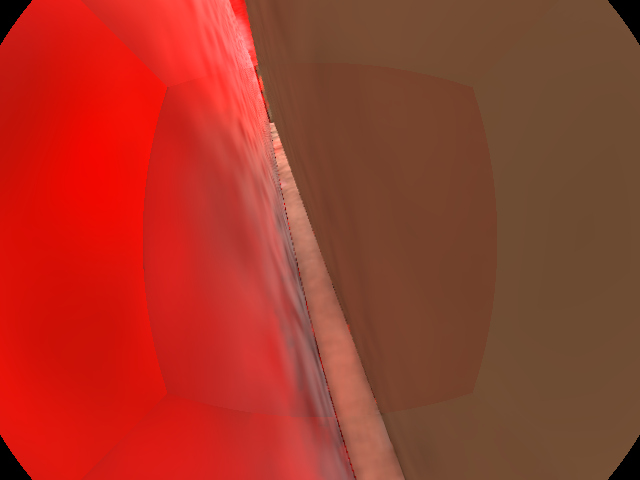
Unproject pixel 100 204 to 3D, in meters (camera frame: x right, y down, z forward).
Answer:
(-0.106, -0.017, 0.071)

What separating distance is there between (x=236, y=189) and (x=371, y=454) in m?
0.846

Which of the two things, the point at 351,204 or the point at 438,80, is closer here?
the point at 438,80

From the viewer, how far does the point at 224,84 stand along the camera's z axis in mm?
449

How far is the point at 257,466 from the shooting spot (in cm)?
10.7

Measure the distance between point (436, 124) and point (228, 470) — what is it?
21.2 cm

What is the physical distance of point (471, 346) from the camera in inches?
3.19

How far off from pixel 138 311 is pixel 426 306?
16.2 centimetres

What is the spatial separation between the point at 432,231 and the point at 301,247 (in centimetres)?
128.0

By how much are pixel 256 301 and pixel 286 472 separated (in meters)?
0.223

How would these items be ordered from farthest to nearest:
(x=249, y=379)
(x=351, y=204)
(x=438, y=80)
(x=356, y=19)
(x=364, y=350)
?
(x=364, y=350) > (x=351, y=204) > (x=249, y=379) > (x=356, y=19) > (x=438, y=80)

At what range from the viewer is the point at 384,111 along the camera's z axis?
102 mm

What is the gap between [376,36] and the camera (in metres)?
0.074

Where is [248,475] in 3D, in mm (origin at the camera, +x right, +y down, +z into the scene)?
(-51, 167, 91)

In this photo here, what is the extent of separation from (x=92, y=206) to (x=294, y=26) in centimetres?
28.6

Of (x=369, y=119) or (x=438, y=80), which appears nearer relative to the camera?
(x=438, y=80)

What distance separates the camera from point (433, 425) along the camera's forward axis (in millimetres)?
140

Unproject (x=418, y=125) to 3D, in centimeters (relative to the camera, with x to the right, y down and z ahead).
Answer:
(4.1, -4.8, 8.0)

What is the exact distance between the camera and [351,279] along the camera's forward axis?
0.415m

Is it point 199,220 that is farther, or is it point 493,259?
point 199,220

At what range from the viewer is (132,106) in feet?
0.325

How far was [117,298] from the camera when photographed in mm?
71

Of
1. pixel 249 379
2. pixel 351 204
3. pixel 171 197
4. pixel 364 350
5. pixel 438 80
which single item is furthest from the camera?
pixel 364 350
